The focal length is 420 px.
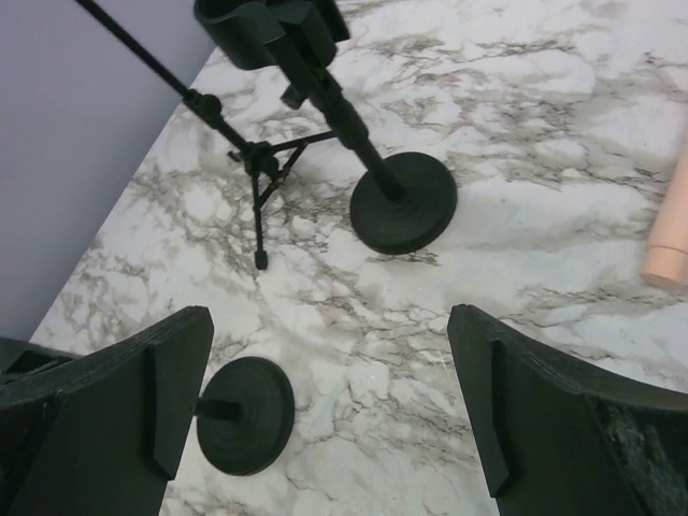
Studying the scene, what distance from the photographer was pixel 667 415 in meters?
0.049

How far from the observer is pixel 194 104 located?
0.389 metres

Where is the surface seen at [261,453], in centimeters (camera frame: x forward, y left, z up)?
(37.8, 7.7, -17.3)

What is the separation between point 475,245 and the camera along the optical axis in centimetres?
37.5

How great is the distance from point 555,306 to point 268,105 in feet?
1.510

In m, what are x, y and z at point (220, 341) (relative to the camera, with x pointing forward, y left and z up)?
(0.466, 0.139, -0.090)

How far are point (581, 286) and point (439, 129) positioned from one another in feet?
0.707

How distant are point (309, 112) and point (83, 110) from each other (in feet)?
1.225

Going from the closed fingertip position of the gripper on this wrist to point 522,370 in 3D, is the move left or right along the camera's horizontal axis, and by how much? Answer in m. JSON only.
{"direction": "right", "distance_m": 0.043}

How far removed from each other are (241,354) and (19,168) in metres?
0.458

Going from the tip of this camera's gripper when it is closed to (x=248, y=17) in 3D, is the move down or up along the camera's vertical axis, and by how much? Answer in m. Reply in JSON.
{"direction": "up", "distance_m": 0.154}

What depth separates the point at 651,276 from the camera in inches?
11.47

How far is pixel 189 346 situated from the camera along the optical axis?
12.9cm

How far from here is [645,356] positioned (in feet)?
0.943

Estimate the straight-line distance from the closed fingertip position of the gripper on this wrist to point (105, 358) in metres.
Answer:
0.073

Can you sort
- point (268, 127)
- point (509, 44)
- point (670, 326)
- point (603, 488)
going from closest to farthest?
point (603, 488), point (670, 326), point (509, 44), point (268, 127)

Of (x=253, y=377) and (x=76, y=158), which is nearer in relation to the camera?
(x=253, y=377)

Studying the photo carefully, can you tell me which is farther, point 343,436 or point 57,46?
point 57,46

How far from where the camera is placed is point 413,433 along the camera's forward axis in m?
0.337

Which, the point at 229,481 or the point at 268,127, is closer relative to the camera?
the point at 229,481

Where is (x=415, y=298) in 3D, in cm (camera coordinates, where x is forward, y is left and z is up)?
(38.2, -6.2, -3.4)

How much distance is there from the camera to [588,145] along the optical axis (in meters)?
0.364

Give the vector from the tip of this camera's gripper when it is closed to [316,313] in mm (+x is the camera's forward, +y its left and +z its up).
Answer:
(275, 24, -33)

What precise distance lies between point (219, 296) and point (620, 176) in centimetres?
41.7

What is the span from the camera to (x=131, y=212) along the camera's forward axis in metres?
0.649

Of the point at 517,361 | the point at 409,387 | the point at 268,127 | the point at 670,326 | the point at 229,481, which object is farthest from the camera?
the point at 268,127

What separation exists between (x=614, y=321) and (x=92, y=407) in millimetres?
331
